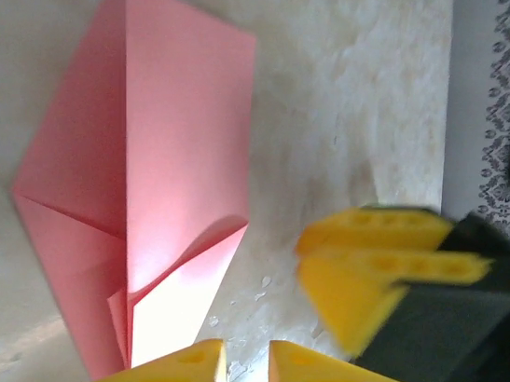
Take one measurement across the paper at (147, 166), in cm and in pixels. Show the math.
Actual size ≈ 15.3 cm
Opposite edges: (70, 332), (216, 19)
Size in pixels = √((216 − 70)² + (332 − 19)²) = 345 px
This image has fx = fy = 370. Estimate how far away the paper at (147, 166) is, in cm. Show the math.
Distance = focal length × actual size ÷ size in pixels = 370 × 15.3 ÷ 345 = 16.4 cm
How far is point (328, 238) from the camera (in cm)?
15.8
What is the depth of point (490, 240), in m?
0.153
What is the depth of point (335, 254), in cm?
13.6
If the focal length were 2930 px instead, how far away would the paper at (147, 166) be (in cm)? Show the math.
Distance = focal length × actual size ÷ size in pixels = 2930 × 15.3 ÷ 345 = 129.9 cm
